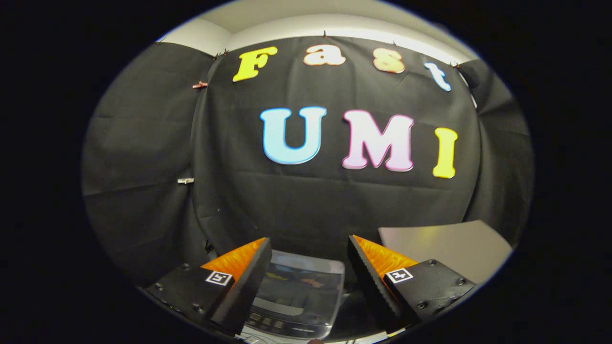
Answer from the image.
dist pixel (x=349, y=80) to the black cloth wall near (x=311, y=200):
731mm.
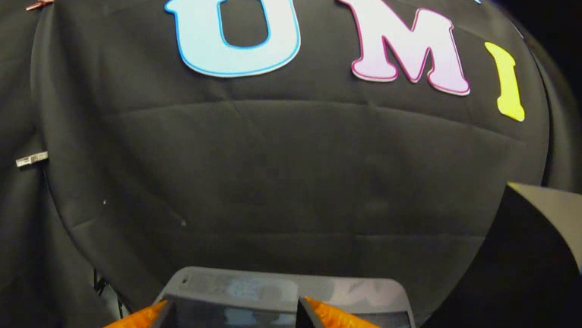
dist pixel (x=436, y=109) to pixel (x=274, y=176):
479mm.
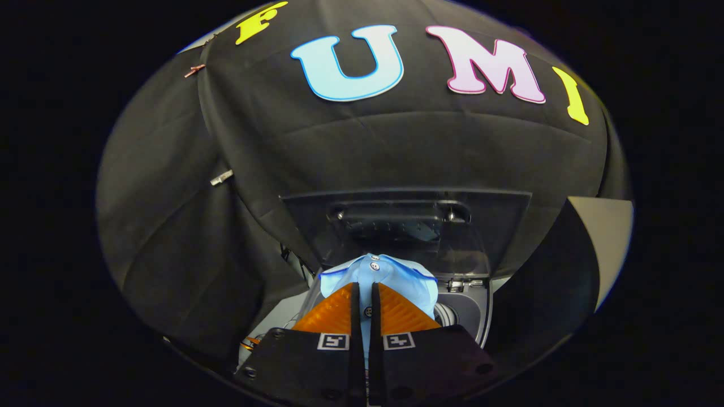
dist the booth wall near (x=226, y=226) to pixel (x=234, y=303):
473mm.
